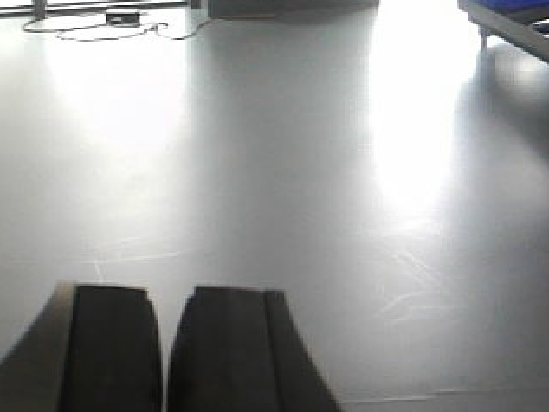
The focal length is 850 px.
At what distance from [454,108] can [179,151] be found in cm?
94.2

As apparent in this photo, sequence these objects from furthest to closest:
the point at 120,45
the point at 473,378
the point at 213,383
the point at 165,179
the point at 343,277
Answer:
1. the point at 120,45
2. the point at 165,179
3. the point at 343,277
4. the point at 473,378
5. the point at 213,383

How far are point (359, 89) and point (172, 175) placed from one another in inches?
38.37

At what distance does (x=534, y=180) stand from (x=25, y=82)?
1953 millimetres

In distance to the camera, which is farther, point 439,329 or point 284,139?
point 284,139

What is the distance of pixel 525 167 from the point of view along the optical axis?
249.9cm

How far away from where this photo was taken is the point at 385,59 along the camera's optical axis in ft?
11.385

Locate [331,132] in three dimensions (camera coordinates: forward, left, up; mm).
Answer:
(2744, -177, 232)

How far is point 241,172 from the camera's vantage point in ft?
8.236

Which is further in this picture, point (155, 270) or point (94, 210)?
point (94, 210)

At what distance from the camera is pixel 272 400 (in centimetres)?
9.8

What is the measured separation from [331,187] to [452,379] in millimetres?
841

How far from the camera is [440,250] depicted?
209.5cm

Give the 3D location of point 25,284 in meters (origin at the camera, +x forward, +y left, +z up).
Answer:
(1.916, 0.568, -0.183)

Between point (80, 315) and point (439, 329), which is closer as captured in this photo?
point (80, 315)

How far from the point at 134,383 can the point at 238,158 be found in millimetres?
2504

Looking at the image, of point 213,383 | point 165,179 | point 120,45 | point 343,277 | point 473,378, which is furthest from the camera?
point 120,45

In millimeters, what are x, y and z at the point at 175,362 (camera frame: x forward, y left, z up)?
(108, 12, -20)

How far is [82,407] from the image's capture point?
9.4 centimetres

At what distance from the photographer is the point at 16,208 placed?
7.512ft

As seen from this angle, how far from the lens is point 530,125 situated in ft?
9.180

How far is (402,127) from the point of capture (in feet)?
9.135

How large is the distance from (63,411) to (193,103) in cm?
297.3
